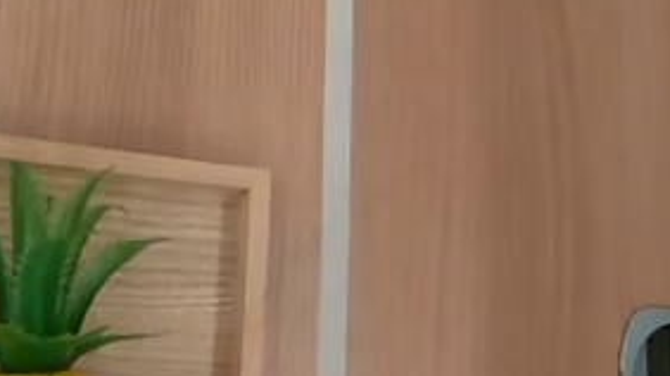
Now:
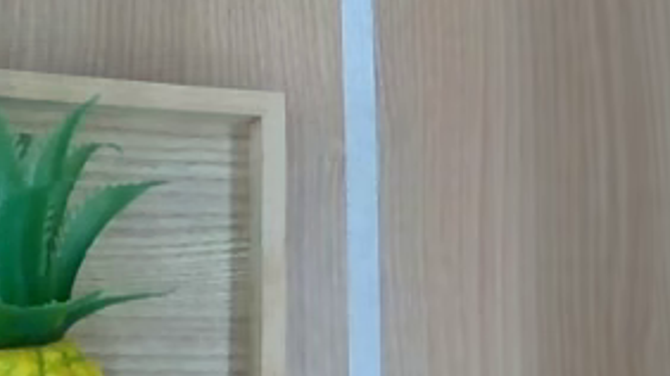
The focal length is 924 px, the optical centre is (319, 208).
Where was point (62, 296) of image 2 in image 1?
[74, 330]
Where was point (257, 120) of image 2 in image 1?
[246, 192]
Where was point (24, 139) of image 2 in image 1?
[49, 198]
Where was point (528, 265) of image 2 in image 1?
[480, 332]
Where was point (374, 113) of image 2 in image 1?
[348, 191]
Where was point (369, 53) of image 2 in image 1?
[347, 139]
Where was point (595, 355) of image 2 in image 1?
out of view
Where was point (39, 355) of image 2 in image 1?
out of view
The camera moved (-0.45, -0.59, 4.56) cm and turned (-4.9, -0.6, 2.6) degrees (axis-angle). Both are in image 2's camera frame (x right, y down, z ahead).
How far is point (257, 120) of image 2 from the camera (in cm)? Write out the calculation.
In image 1: (246, 192)
Lens distortion: small
Corrected for the turn = (246, 192) rotated by (4.9, 0.6, -2.6) degrees = (253, 116)
Shift in x = 253 - 257 = -4 px, too small to triangulate
Depth by eye ≈ 29.3 cm
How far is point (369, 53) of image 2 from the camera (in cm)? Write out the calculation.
In image 1: (347, 139)
Lens distortion: small
Corrected for the turn = (347, 139) rotated by (4.9, 0.6, -2.6) degrees = (352, 57)
Shift in x = 352 - 369 = -17 px
Pixels from centre = 352 - 319 = 33 px
Depth = (focal length × move right - pixels from centre × move ahead) / shift = (924 × (-0.45) - 33 × 4.56) / (-17) = (-415.8 - 150.48) / (-17) = -566.28 / (-17) = 33.3 cm
